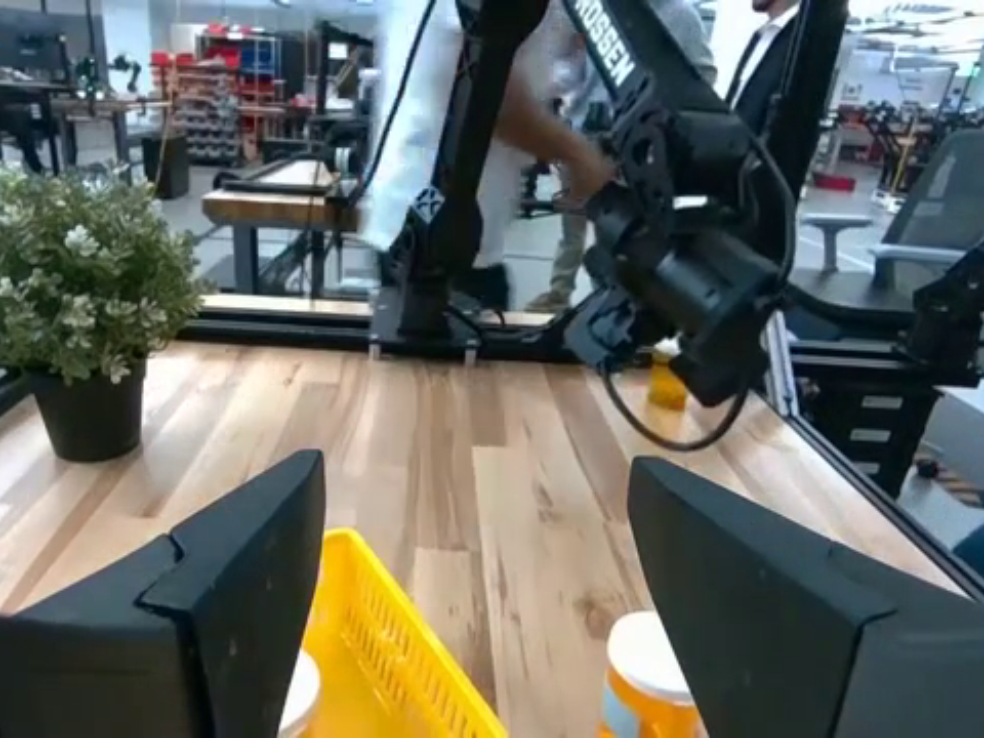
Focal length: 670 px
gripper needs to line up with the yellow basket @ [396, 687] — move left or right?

left

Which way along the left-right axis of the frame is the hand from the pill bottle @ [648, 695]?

left

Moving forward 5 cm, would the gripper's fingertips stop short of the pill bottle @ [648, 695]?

yes

